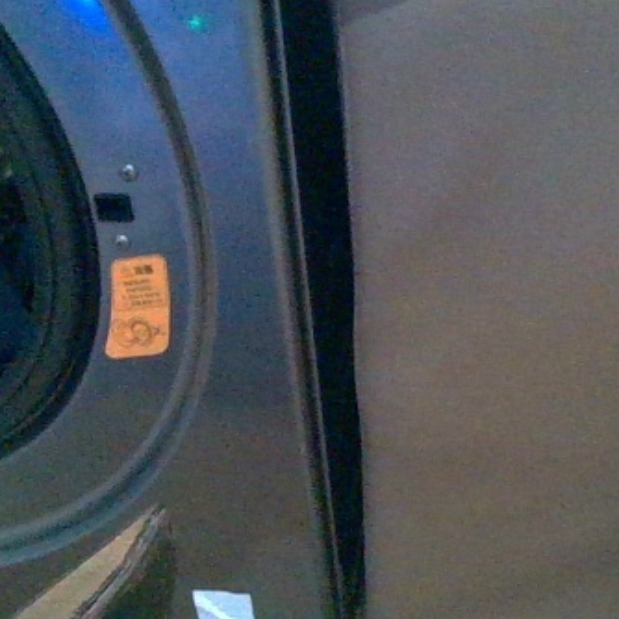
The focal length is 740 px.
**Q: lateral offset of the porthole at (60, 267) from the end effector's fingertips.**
18.2 centimeters left

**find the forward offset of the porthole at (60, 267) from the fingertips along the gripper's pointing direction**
about 26.5 centimeters

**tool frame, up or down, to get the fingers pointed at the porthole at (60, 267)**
down

